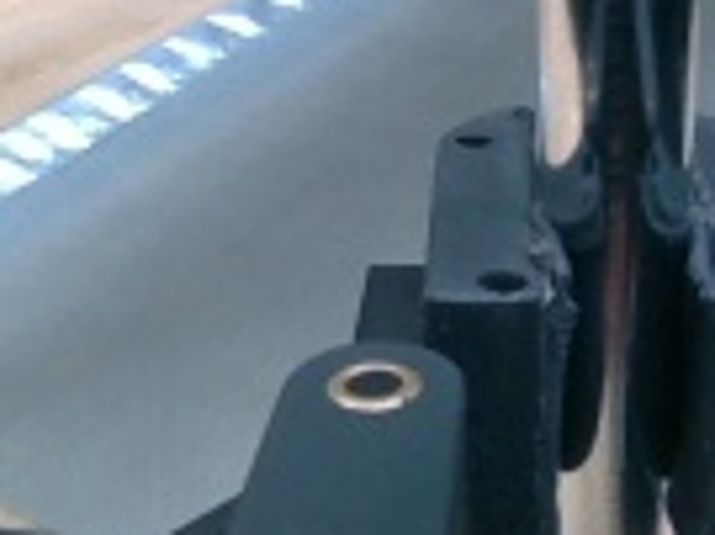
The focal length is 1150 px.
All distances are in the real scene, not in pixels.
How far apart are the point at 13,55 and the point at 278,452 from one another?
1.296ft

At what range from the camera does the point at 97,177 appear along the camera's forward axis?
35.5cm

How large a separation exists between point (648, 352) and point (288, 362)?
19.2 centimetres

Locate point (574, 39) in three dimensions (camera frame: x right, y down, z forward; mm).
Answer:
(16, -17, 83)

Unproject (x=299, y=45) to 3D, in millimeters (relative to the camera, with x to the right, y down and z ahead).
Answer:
(-21, -82, 420)

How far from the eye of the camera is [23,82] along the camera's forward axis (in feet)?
1.355

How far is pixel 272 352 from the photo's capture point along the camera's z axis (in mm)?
280

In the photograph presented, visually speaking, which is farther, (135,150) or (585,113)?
(135,150)

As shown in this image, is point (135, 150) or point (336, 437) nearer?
point (336, 437)

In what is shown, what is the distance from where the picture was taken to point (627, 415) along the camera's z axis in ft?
0.301

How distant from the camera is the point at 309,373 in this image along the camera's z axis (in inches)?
2.97

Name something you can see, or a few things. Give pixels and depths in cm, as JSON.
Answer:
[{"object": "grey sheet", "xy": [235, 278], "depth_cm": 30.7}]

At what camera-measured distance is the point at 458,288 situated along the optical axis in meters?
0.080

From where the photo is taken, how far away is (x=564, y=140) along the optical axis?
88 mm

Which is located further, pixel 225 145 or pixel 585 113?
pixel 225 145

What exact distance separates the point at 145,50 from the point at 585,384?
357 millimetres

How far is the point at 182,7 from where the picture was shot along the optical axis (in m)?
0.457

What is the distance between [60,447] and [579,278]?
0.644 ft
